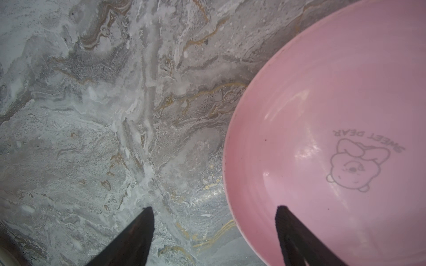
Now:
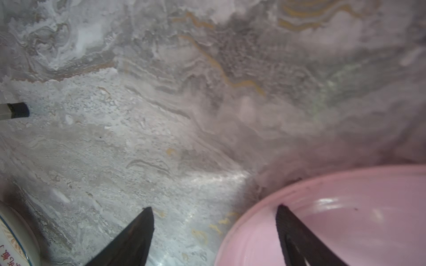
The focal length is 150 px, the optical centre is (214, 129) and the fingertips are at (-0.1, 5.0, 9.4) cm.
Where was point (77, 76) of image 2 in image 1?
[16, 113]
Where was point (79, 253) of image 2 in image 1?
[52, 257]
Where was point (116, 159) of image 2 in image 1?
[50, 156]
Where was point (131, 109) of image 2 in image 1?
[47, 119]
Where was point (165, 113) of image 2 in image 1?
[62, 112]
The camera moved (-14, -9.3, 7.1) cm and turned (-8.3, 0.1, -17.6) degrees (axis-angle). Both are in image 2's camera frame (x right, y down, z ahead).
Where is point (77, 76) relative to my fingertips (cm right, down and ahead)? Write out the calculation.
Same point in image 1: (16, 113)
Lens distortion: small
With the camera's turn undone = (16, 113) rotated by (8.3, -0.1, 17.6) degrees = (22, 27)
Parallax in x = 22 − 77 = -55 px
Pixels from centre = 22 − 214 = -192 px
Depth = (focal length × move right − pixels from centre × move ahead) / parallax = (150 × (-14) − (-192) × 7.1) / (-55) = (-2100 − (-1363.2)) / (-55) = -736.8 / (-55) = 13.4 cm
Right of the camera ≈ -12.3 cm
Down from the camera ≈ -4.5 cm
Offset = (right, down, depth) − fingertips = (-12.3, -4.5, 13.4) − (-0.1, 5.0, 9.4) = (-12.2, -9.5, 4.0) cm
Between the fingers? no
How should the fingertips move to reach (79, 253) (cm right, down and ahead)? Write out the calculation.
Same point in image 1: (52, 257)
Lens distortion: small
With the camera's turn undone = (52, 257) rotated by (8.3, -0.1, 17.6) degrees = (39, 176)
Parallax in y = 176 − 253 = -77 px
Pixels from centre = 176 − 129 = 47 px
Depth = (focal length × move down − pixels from centre × move ahead) / parallax = (150 × (-9.3) − 47 × 7.1) / (-77) = (-1395 − 333.7) / (-77) = -1728.7 / (-77) = 22.5 cm
Right of the camera ≈ -20.4 cm
Down from the camera ≈ 17.6 cm
Offset = (right, down, depth) − fingertips = (-20.4, 17.6, 22.5) − (-0.1, 5.0, 9.4) = (-20.3, 12.6, 13.1) cm
Between the fingers? no
